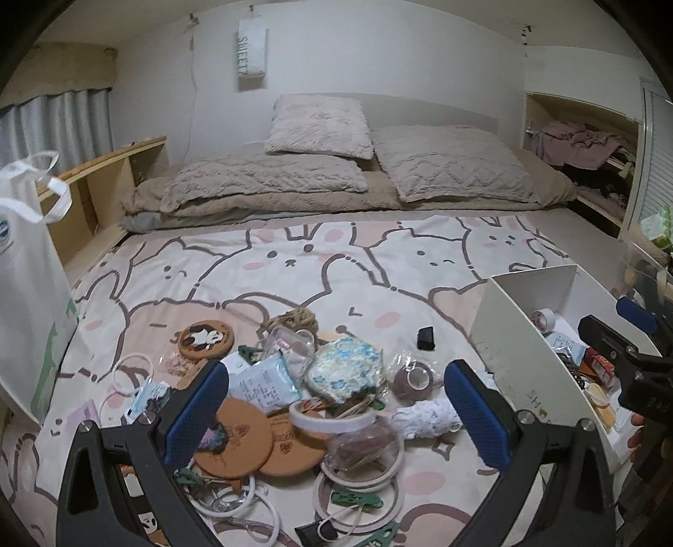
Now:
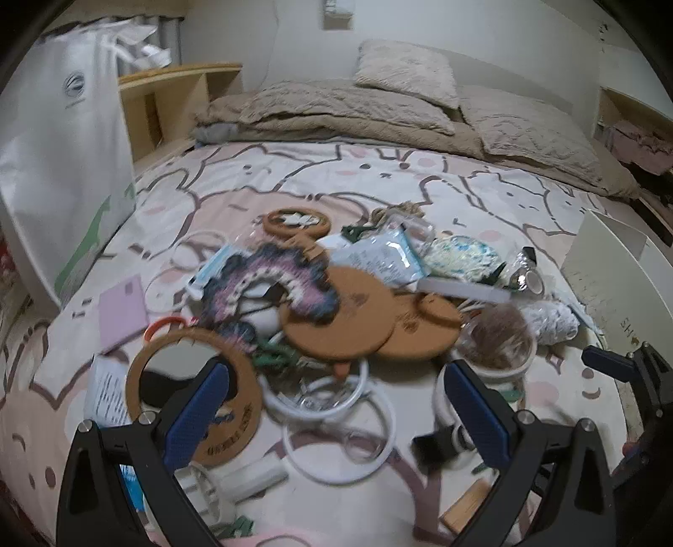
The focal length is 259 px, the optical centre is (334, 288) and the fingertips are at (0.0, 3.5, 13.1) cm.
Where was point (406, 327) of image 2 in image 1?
[282, 448]
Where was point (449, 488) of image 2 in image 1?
out of view
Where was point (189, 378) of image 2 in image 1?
[140, 495]
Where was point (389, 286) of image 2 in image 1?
[271, 409]
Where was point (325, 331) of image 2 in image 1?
[220, 458]
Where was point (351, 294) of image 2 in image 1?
[237, 426]
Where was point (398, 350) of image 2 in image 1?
[275, 468]
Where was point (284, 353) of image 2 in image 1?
[193, 478]
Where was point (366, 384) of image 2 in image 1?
[254, 493]
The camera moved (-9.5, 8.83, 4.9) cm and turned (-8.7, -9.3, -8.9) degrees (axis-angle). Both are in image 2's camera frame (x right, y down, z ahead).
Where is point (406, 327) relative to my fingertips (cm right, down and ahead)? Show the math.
Match in image 1: (282, 448)
Lens distortion: too large to triangulate
Depth ≈ 20.4 cm
Right of the camera ≈ 5.9 cm
Down from the camera ≈ 3.2 cm
Offset = (right, down, depth) - fingertips = (5.9, 3.2, 20.4) - (0.0, 3.5, 13.1) = (5.9, -0.3, 7.3) cm
Would closing now pinch that exact spot? no
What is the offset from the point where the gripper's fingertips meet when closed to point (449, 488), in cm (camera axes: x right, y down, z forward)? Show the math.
Match in image 1: out of view, so can't triangulate
Depth ≈ 12.7 cm
Right of the camera ≈ 8.1 cm
Down from the camera ≈ 14.0 cm
Offset = (right, down, depth) - fingertips = (8.1, 14.0, 12.7) - (0.0, 3.5, 13.1) = (8.1, 10.5, -0.4) cm
Would closing now pinch that exact spot? no
